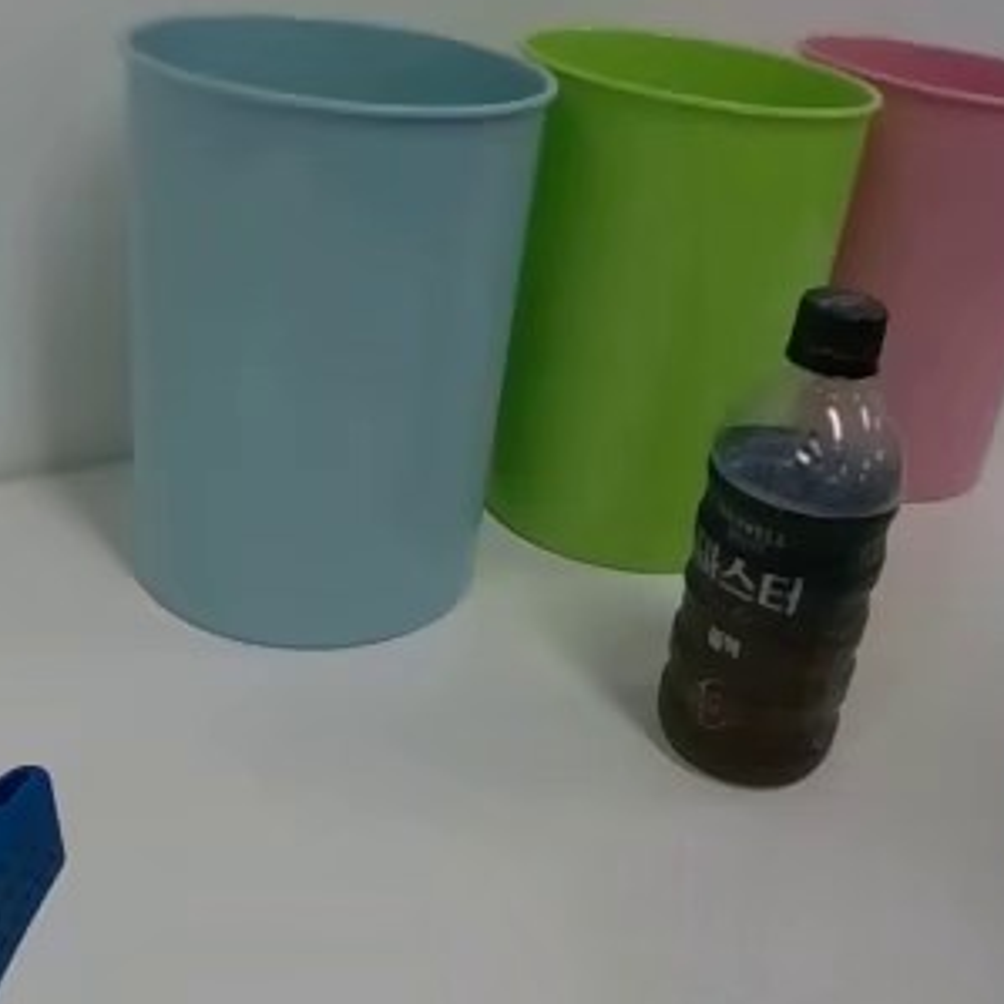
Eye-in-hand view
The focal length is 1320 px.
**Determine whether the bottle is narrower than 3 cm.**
nope

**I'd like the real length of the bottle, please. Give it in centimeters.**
17.0

